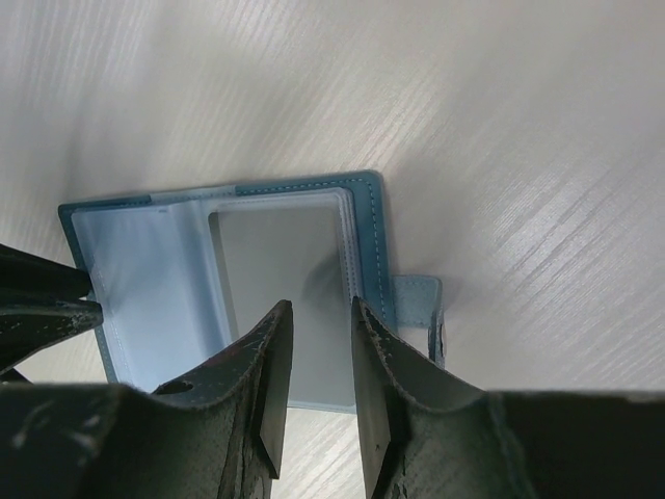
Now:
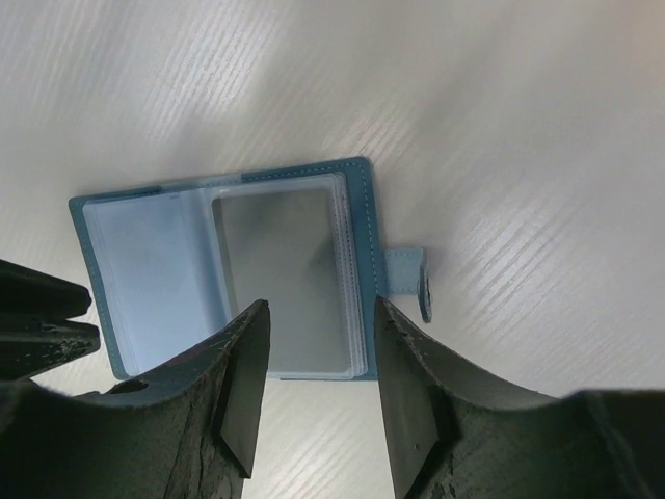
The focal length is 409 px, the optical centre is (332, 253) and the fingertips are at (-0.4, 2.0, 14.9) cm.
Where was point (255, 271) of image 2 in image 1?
[254, 292]
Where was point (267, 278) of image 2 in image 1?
[268, 298]
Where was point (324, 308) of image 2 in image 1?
[329, 333]
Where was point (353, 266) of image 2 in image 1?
[360, 294]
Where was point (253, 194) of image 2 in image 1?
[252, 210]
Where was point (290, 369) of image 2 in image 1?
[294, 397]
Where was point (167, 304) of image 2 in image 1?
[162, 321]
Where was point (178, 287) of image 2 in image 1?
[172, 304]
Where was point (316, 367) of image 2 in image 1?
[321, 397]
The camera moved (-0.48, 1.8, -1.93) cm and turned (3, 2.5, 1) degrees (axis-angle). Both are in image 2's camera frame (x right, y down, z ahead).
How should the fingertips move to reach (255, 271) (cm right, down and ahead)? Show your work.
Match in image 1: (254, 292)
Lens distortion: small
Without the rotation = (254, 292) rotated by (-3, -2.5, -1) degrees = (236, 316)
Parallax in y = 316 - 271 = 45 px
Pixels from centre = 316 - 253 = 63 px
Depth = (focal length * move down - pixels from centre * move ahead) / parallax = (409 * 1.8 - 63 * (-1.93)) / 45 = (736.2 - (-121.59)) / 45 = 857.79 / 45 = 19.1 cm
Right of the camera = (x - centre x) * depth / focal length = (255 - 332) * 19.1 / 409 = -3.6 cm
Down from the camera = (y - centre y) * depth / focal length = (271 - 253) * 19.1 / 409 = 0.8 cm
From the fingertips = (right, down, depth) - fingertips = (-3.6, 0.8, 19.1) - (-0.4, 2.0, 14.9) = (-3.2, -1.2, 4.2) cm
Between the fingers? no
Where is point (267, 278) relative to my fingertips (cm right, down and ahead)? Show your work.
Match in image 1: (268, 298)
Lens distortion: small
Without the rotation = (268, 298) rotated by (-3, -2.5, -1) degrees = (250, 322)
Parallax in y = 322 - 278 = 44 px
Pixels from centre = 322 - 253 = 69 px
Depth = (focal length * move down - pixels from centre * move ahead) / parallax = (409 * 1.8 - 69 * (-1.93)) / 44 = (736.2 - (-133.17)) / 44 = 869.37 / 44 = 19.8 cm
Right of the camera = (x - centre x) * depth / focal length = (267 - 332) * 19.8 / 409 = -3.1 cm
Down from the camera = (y - centre y) * depth / focal length = (278 - 253) * 19.8 / 409 = 1.2 cm
From the fingertips = (right, down, depth) - fingertips = (-3.1, 1.2, 19.8) - (-0.4, 2.0, 14.9) = (-2.7, -0.8, 4.9) cm
Between the fingers? no
